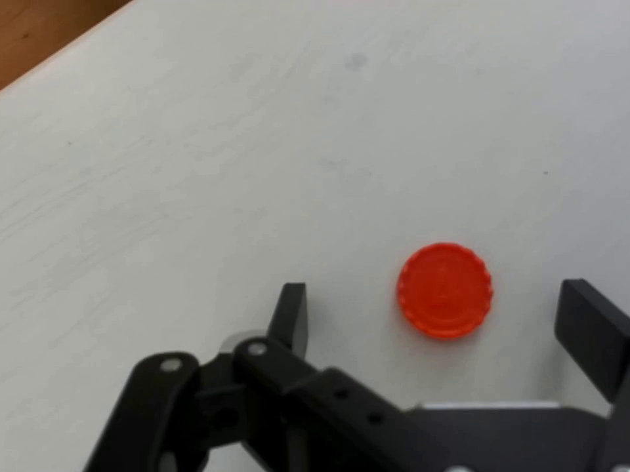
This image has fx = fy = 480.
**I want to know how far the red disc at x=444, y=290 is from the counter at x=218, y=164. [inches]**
Somewhere around 3.5 in.

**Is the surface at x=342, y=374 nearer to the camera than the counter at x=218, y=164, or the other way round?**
Closer: the surface at x=342, y=374

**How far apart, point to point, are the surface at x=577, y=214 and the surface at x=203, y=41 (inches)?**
roughly 5.6 in

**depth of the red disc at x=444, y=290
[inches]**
Close to 6.3 in.

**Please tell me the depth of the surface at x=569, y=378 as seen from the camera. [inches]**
It's 6.2 in away.

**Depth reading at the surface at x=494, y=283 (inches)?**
It's roughly 6.3 in from the lens.

